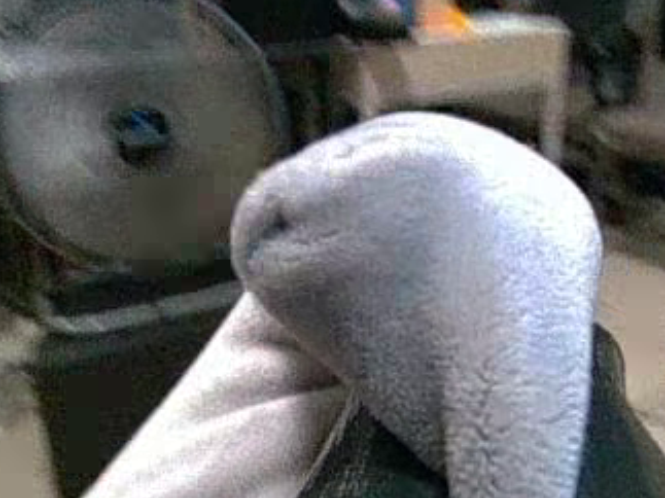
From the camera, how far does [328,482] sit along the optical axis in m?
0.070

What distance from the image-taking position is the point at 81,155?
3.971 ft

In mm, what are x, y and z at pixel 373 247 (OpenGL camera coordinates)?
(3, 0, -68)

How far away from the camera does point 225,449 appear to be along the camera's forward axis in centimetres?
9.6

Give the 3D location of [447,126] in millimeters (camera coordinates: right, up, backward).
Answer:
(10, 10, -71)

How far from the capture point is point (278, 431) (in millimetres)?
96

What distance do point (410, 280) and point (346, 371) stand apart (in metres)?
0.010

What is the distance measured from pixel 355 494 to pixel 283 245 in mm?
22

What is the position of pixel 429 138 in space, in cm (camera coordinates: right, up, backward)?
(0.8, 0.9, -6.9)

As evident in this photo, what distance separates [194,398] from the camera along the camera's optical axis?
0.352 ft

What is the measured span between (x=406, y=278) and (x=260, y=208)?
0.017 m

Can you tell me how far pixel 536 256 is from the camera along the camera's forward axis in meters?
0.065

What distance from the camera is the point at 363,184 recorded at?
0.068m

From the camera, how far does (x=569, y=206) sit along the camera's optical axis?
70 mm

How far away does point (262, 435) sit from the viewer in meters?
0.096
